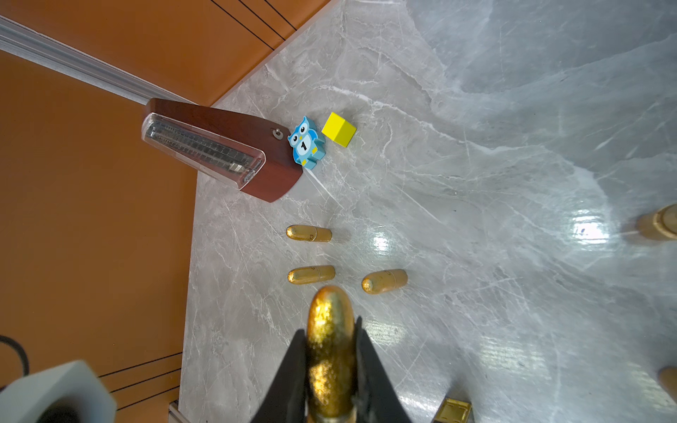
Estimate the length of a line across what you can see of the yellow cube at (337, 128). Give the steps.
Real size ≈ 4.0 cm
Opposite edges: (326, 122), (351, 137)
Size in the image = sqrt((351 - 326)^2 + (137 - 122)^2) = 29 px
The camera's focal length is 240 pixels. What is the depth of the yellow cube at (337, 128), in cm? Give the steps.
Distance from the camera = focal length * real size / size in the image = 240 * 4.0 / 29 = 33.1 cm
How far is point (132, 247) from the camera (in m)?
0.566
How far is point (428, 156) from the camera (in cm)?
26.3
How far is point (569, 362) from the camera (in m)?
0.176
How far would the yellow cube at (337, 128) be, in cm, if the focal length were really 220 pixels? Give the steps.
Distance from the camera = focal length * real size / size in the image = 220 * 4.0 / 29 = 30.3 cm
